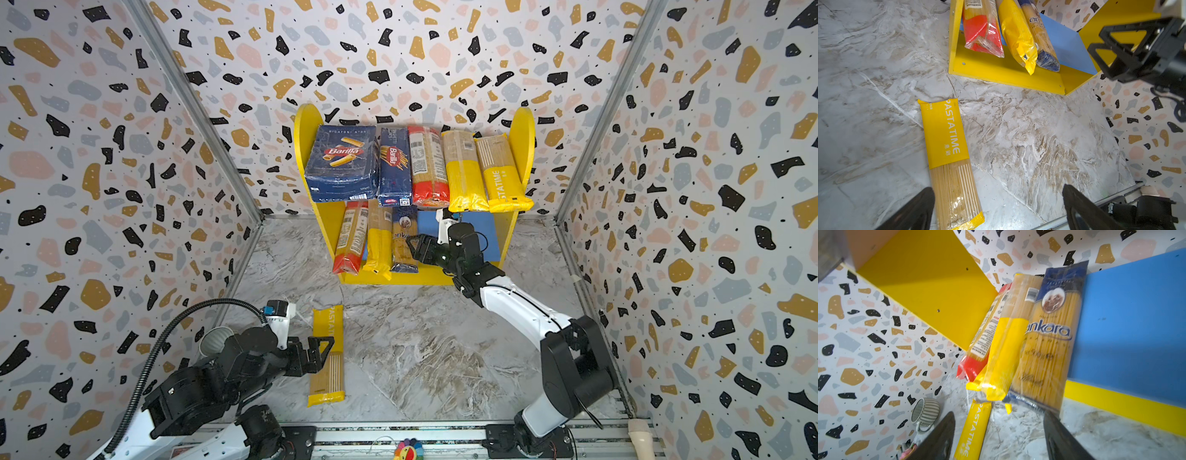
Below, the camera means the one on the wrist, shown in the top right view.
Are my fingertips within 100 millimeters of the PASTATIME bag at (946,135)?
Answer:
No
